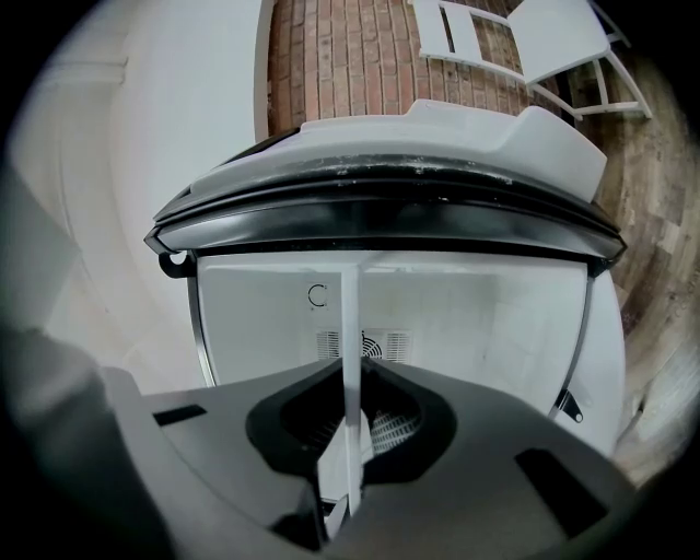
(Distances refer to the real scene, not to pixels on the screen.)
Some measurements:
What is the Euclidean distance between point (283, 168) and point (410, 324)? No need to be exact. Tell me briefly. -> Looks like 0.32 m.
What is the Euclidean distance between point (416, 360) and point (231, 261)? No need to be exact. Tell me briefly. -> Looks like 0.36 m.
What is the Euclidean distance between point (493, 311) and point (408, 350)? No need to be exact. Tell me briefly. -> Looks like 0.19 m.
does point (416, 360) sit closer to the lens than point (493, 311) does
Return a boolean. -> False
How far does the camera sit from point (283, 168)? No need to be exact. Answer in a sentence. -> It's roughly 0.07 m from the lens.
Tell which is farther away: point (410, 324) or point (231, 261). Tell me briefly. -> Probably point (410, 324).
